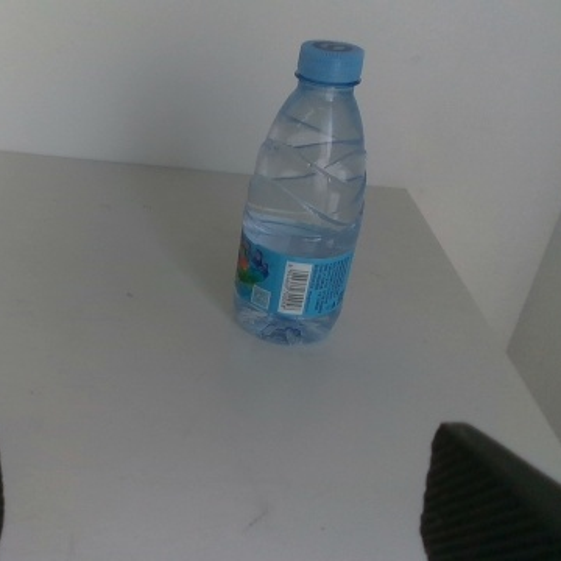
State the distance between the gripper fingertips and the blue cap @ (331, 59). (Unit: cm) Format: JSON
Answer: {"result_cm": 27.3}
